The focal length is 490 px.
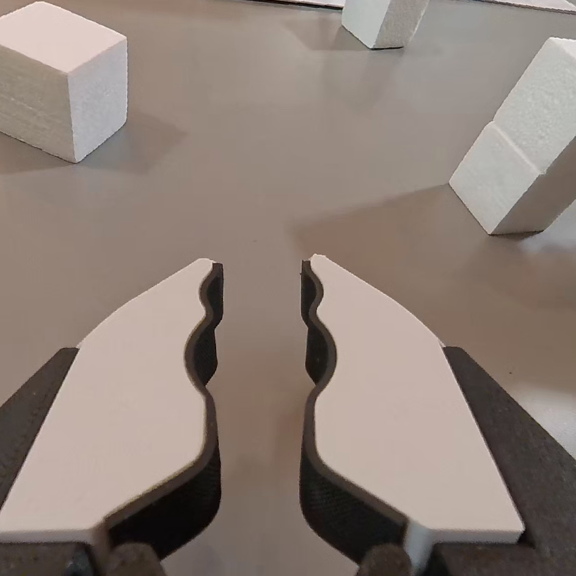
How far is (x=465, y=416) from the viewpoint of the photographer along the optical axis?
0.263ft

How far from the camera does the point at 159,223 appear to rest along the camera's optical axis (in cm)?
23.8

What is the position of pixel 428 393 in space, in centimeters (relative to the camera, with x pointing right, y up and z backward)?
(2.4, -1.8, -8.4)

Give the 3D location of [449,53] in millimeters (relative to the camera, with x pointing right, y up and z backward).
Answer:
(153, 222, -479)

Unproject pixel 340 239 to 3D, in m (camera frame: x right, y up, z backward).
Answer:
(0.028, 0.026, -0.267)

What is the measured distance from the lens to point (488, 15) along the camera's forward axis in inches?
22.98

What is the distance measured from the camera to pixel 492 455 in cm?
7.4

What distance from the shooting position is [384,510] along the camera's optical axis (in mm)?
66

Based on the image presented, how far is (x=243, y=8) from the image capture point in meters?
0.422

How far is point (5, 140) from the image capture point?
24.6 centimetres

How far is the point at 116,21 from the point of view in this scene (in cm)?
35.2

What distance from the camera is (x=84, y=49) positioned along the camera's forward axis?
0.747 feet
